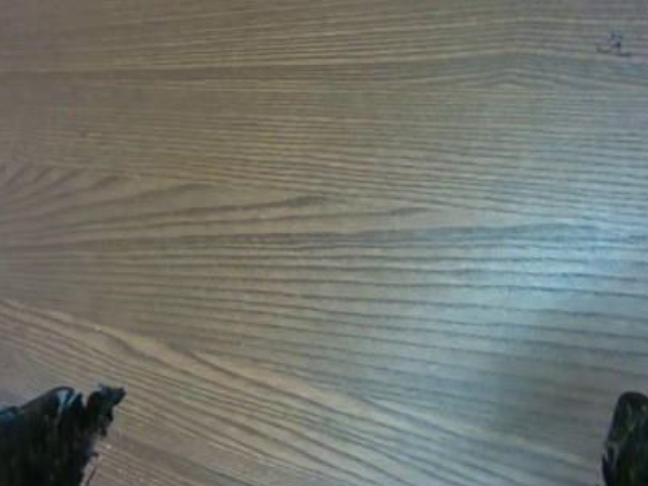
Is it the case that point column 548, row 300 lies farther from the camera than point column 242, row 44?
no
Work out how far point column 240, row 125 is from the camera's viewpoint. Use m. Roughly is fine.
0.39 metres
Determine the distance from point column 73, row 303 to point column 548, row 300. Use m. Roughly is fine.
0.36 metres
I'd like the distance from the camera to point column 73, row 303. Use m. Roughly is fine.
0.44 metres
